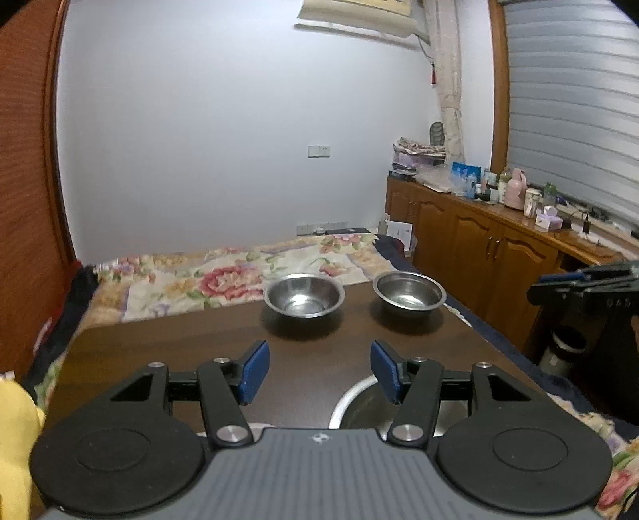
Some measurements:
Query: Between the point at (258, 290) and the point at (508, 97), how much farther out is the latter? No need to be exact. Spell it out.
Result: One foot.
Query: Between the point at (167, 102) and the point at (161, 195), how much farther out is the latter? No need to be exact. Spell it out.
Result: One foot.
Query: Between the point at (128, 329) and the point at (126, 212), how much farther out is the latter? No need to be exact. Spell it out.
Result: Four feet.
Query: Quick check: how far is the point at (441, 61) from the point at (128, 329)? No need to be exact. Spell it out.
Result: Eight feet.
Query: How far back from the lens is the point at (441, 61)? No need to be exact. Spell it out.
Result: Five feet.
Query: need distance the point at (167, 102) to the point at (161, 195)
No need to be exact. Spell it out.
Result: Two feet.
